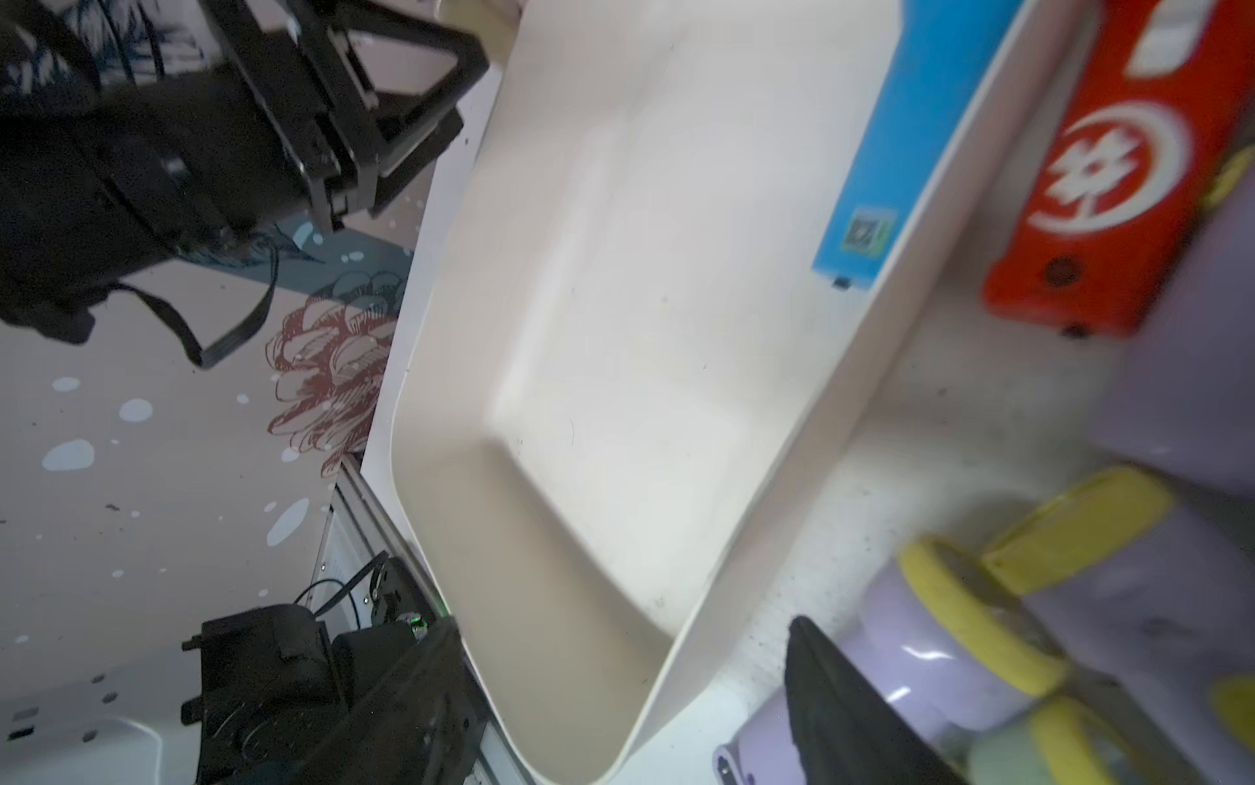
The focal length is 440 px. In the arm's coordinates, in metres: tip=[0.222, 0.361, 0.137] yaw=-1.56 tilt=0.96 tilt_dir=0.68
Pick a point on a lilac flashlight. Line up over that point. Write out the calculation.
Lilac flashlight: at (937, 632)
Where the gripper would land: (819, 574)
Error right in the image: about 0.045 m
Error up in the image: about -0.006 m
Image right, in the arm's axes = (cos(yaw), sin(yaw)) = (cos(-1.56), sin(-1.56)) = (0.011, -1.000)
Image up, in the arm's axes = (-sin(yaw), cos(yaw)) = (1.000, 0.011)
Move = error right * image right + error up * image up = 0.045 * (0.011, -1.000) + (-0.006) * (1.000, 0.011) = (-0.006, -0.045) m
New position = tip + move = (0.222, 0.361) + (-0.006, -0.045) = (0.216, 0.316) m
Length of the move = sqrt((-0.006)^2 + (-0.045)^2) = 0.045 m
Lined up before moving (within 0.02 m)? 0.045 >= 0.02, so no
